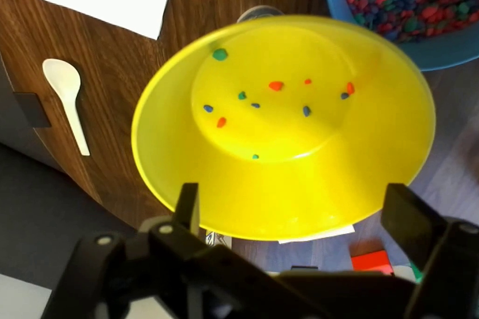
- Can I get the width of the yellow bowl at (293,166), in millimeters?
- 166 mm.
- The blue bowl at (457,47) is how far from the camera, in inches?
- 11.1 in.
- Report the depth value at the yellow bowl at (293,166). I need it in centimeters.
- 29.0 cm.
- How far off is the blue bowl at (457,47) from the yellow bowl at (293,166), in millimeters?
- 166 mm.
